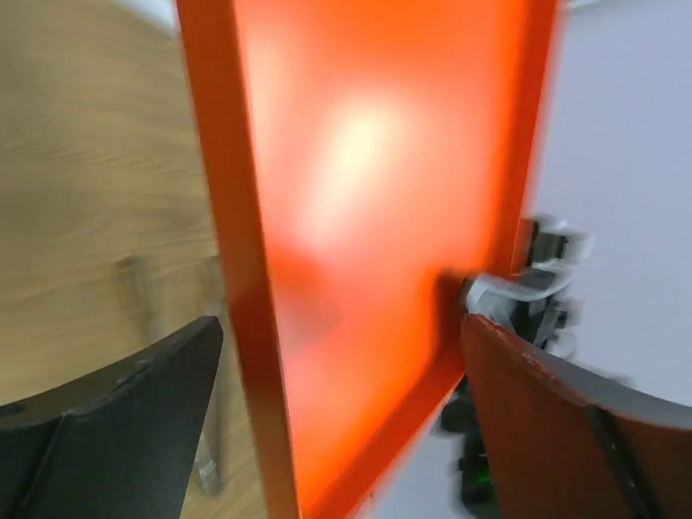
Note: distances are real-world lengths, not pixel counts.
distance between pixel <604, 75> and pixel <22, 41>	0.76 meters
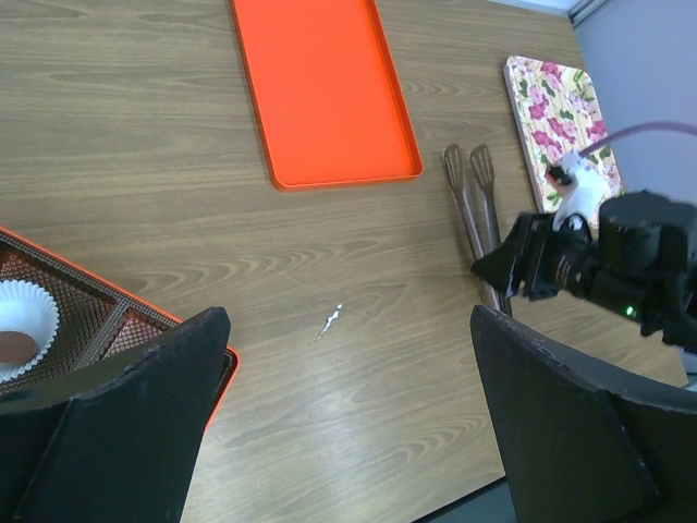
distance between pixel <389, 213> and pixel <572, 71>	0.52 meters
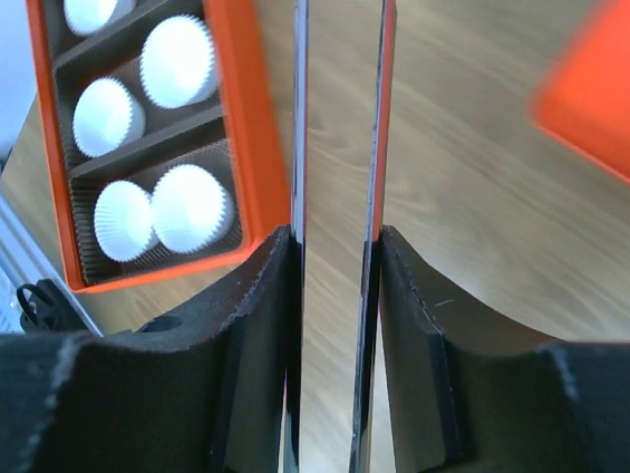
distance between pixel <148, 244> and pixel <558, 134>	0.31 meters
